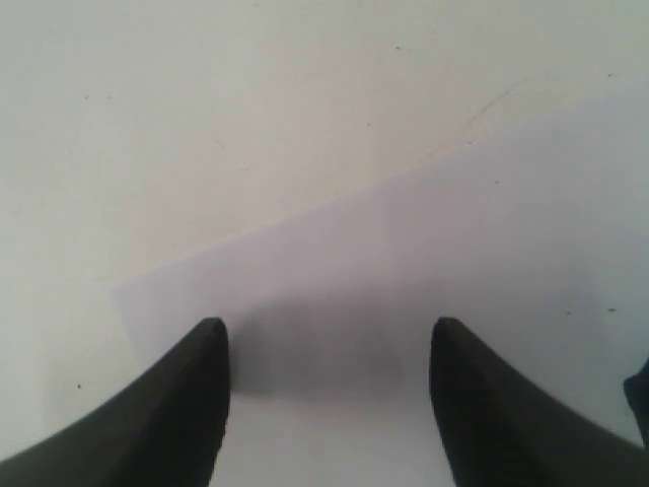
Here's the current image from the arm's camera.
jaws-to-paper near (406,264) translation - Right 2.1 centimetres, then up 1.3 centimetres, then forward 2.2 centimetres
